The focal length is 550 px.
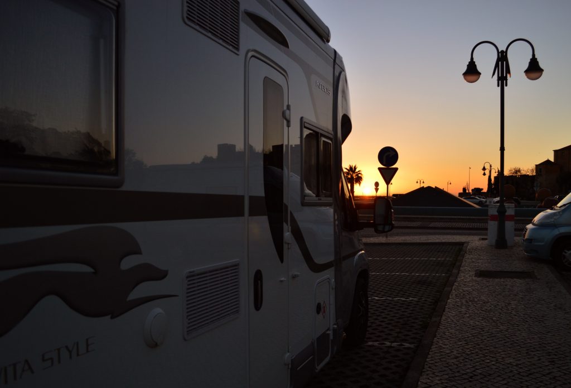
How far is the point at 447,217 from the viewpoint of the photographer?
109ft

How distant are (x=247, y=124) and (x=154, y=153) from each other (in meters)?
0.94

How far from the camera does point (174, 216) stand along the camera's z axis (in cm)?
232

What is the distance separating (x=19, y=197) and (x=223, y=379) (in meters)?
1.49

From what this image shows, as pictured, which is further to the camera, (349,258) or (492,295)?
(492,295)

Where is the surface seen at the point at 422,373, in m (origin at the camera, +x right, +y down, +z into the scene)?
(1.30, 1.70, 5.18)

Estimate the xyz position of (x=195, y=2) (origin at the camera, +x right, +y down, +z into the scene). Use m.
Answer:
(-0.42, -0.90, 2.56)

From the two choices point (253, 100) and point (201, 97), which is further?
point (253, 100)

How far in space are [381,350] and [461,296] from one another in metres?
3.22

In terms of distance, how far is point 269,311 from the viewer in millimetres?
3256

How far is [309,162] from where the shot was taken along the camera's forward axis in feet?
13.7

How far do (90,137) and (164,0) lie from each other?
0.78 m

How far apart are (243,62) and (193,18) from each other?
53 cm

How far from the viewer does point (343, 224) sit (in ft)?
16.8

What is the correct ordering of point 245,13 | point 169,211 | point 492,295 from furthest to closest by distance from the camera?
point 492,295 → point 245,13 → point 169,211

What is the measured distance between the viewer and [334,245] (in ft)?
15.6

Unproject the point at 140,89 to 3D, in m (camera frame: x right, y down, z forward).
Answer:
(-0.57, -0.41, 2.14)

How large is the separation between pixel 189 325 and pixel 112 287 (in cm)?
60

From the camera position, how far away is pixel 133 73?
2.10 meters

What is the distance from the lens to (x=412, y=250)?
15242mm

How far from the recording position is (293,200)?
377cm

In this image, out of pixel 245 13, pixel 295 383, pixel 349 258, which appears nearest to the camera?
pixel 245 13

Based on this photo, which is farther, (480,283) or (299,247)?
(480,283)
